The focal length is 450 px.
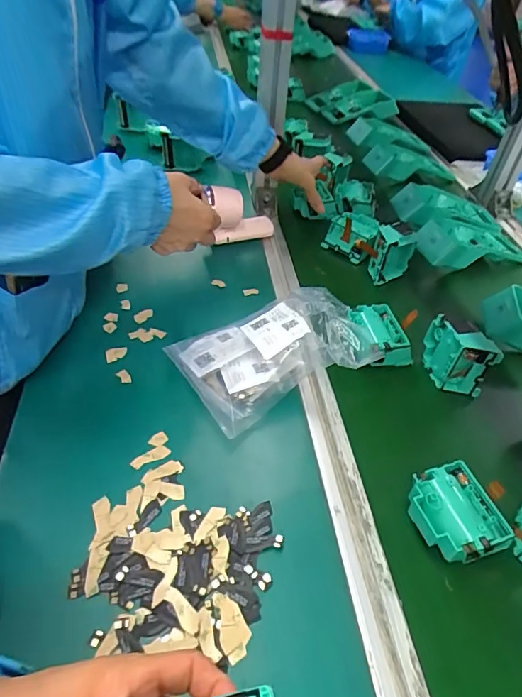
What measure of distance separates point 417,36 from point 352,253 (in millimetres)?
1755

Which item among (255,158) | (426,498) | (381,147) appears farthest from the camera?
(381,147)

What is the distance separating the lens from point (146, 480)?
16.72 inches

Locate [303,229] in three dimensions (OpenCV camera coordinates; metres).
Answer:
(0.075, -0.208, 0.795)

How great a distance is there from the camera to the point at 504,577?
392 millimetres

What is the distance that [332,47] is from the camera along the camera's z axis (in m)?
1.818

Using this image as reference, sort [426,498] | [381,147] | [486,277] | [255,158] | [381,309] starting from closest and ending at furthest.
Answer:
[426,498]
[381,309]
[255,158]
[486,277]
[381,147]

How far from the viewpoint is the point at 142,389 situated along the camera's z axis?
50.6 centimetres

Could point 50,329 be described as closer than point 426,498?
No

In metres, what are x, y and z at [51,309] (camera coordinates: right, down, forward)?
(-0.221, -0.042, 0.479)

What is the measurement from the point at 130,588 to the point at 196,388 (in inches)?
8.00

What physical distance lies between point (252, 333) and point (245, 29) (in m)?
1.737

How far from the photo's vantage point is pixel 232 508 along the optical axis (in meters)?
0.408

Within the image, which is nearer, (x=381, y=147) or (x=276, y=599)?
(x=276, y=599)

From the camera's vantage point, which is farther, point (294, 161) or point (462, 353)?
point (294, 161)

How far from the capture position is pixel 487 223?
0.795m

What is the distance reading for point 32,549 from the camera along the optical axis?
14.98 inches

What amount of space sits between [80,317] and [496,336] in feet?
1.749

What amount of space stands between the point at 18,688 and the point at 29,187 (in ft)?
1.041

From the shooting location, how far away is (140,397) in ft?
1.638

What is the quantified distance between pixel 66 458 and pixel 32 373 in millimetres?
117

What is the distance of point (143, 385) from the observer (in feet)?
1.671

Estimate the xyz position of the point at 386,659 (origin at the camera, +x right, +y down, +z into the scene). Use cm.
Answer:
(9.3, 22.9, 33.4)
